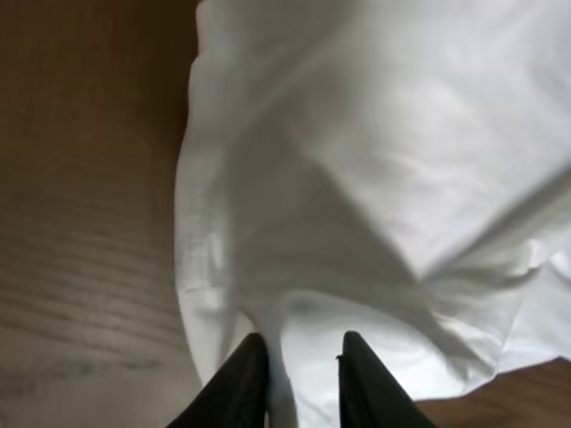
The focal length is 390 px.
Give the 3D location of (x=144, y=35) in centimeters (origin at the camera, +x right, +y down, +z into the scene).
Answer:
(-6.3, -8.1, 17.5)

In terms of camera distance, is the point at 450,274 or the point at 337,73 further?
the point at 450,274

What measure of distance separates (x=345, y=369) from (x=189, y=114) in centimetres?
13.8

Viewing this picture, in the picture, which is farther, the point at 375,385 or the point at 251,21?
the point at 251,21

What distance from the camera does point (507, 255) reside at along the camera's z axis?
0.216 metres

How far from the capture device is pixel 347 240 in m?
0.198

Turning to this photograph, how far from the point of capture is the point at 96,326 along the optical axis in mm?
180

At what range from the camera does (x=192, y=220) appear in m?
0.181

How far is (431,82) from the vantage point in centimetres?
19.9

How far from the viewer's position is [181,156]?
0.181 meters

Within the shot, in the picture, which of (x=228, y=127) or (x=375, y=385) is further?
(x=228, y=127)

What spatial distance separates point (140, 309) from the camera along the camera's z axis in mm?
184

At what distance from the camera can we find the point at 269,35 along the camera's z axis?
0.180 m

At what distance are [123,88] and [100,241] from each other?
7.0 cm

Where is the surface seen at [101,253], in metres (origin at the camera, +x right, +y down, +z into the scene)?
(-0.084, 0.018, 0.178)

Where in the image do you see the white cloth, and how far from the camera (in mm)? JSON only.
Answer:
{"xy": [424, 177], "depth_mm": 204}

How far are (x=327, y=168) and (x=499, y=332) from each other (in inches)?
5.45

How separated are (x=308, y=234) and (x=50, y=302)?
12.2 centimetres
